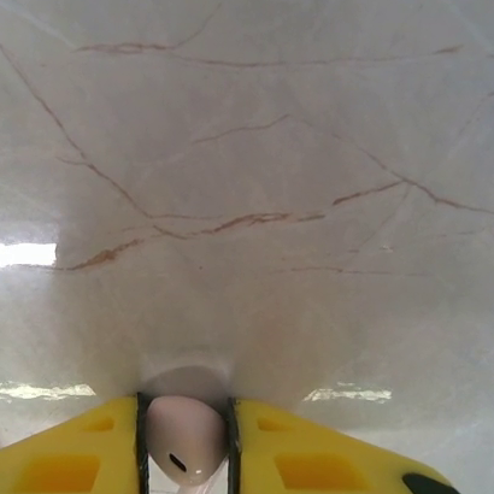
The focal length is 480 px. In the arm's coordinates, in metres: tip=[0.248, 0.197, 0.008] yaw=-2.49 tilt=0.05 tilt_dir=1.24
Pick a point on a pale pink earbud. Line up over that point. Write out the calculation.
Pale pink earbud: pixel (187, 440)
Spot straight below the gripper: (187, 424)
Gap right in the picture ≈ 0.000 m
Gap up in the picture ≈ 0.004 m
Picture right, in the arm's axes = (cos(yaw), sin(yaw)) = (cos(-2.49), sin(-2.49)) = (-0.795, -0.606)
Picture up, in the arm's axes = (-sin(yaw), cos(yaw)) = (0.606, -0.795)
Move = gap right × picture right + gap up × picture up = 0.000 × (-0.795, -0.606) + 0.004 × (0.606, -0.795) = (0.002, -0.003) m
New position = tip + move = (0.248, 0.197) + (0.002, -0.003) = (0.250, 0.194) m
Length of the move = √(0.002² + (-0.003)²) = 0.004 m
Already lined up (within 0.02 m)? 0.004 < 0.02, so yes
